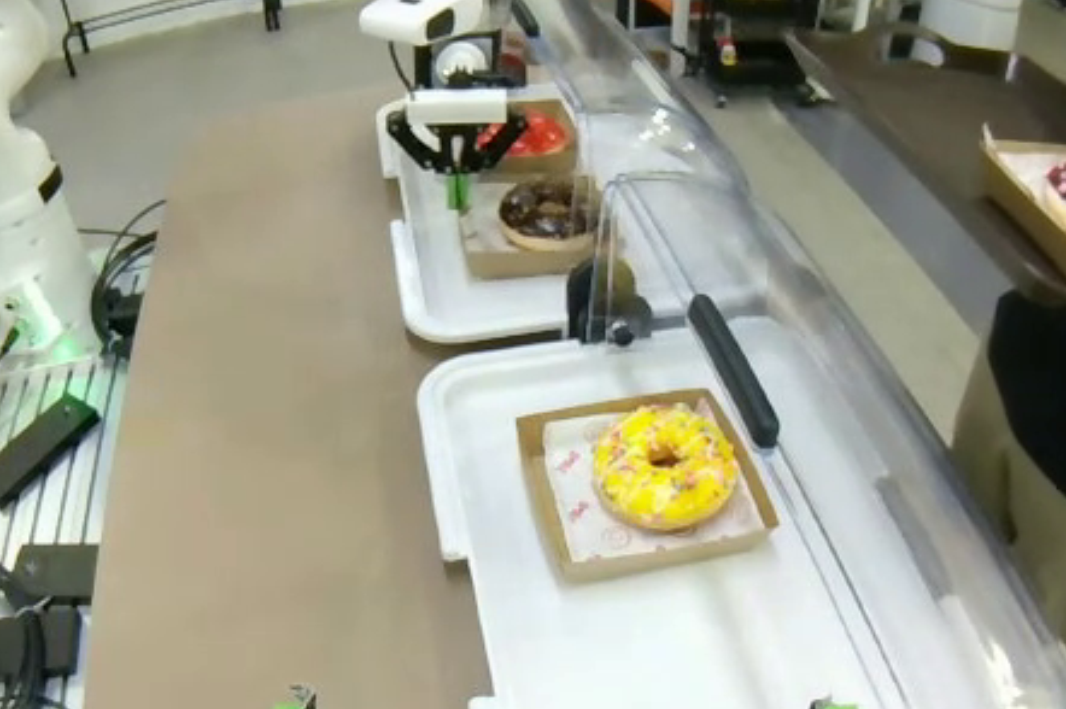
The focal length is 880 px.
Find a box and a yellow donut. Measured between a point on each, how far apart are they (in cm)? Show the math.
Box: pixel (686, 548), depth ≈ 52.7 cm
Yellow donut: pixel (664, 464), depth ≈ 57.1 cm
Difference in the image plane ≈ 5.2 cm
Depth difference = 57.1 - 52.7 = 4.4 cm
Straight-line distance = sqrt(difference in the image plane^2 + depth difference^2) = sqrt(5.2^2 + 4.4^2) = 6.8 cm
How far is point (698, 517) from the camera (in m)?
0.543
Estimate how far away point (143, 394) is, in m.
0.678
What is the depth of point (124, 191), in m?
2.554
